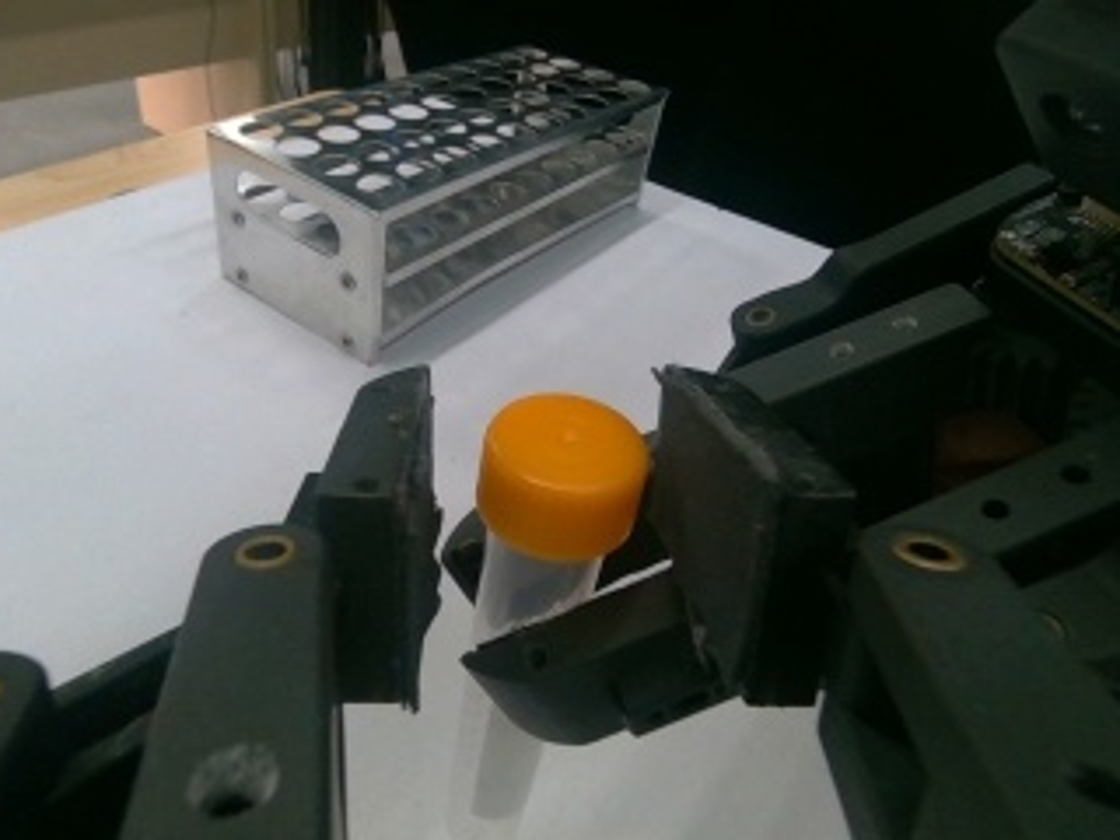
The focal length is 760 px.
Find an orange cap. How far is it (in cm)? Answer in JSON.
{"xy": [565, 474], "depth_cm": 9.2}
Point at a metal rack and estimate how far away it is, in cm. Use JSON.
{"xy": [428, 173], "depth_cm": 31.5}
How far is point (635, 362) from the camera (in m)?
0.354
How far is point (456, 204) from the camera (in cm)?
33.0
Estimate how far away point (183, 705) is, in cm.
5.5
